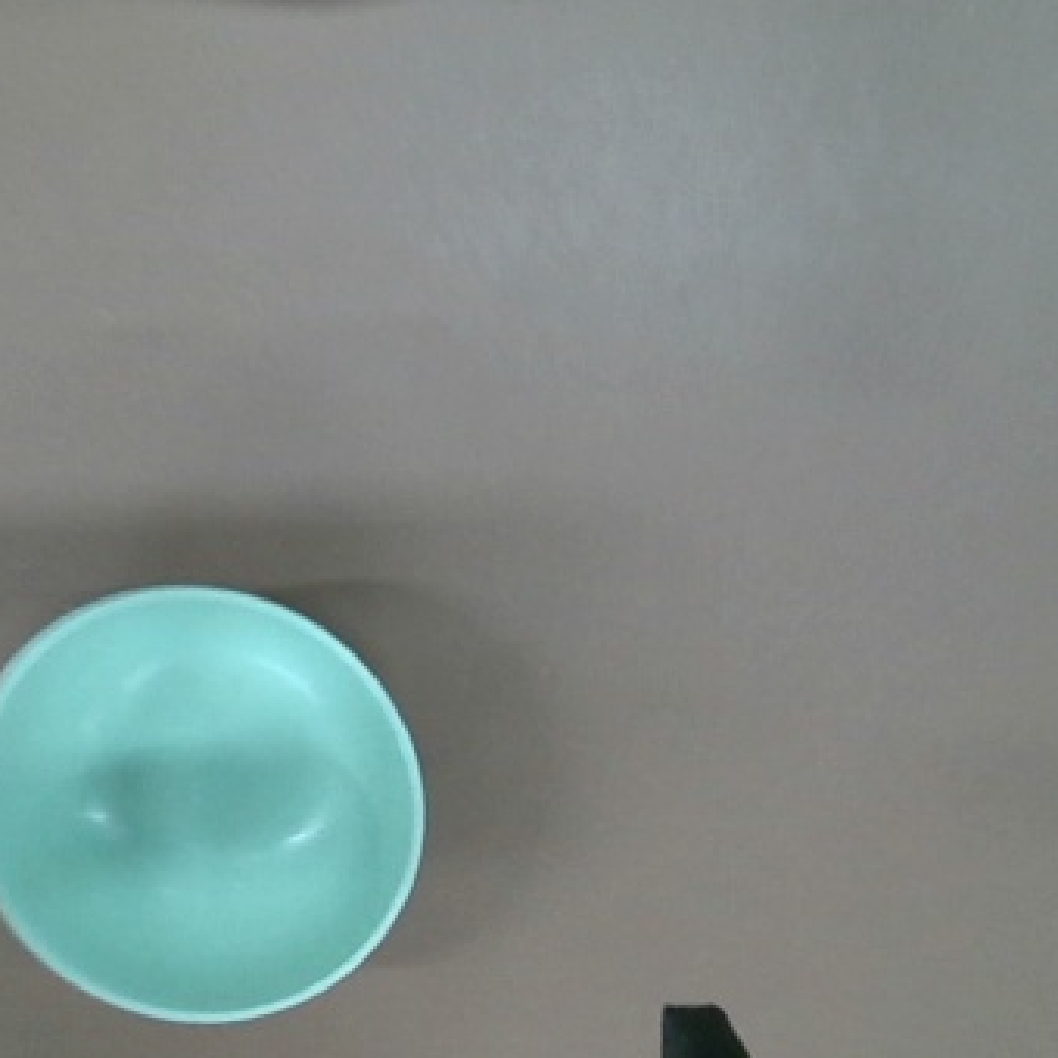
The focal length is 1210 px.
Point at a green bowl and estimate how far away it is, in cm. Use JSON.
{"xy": [191, 795], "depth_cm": 40.1}
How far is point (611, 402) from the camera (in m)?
0.373
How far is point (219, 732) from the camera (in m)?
0.396
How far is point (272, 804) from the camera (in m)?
0.400
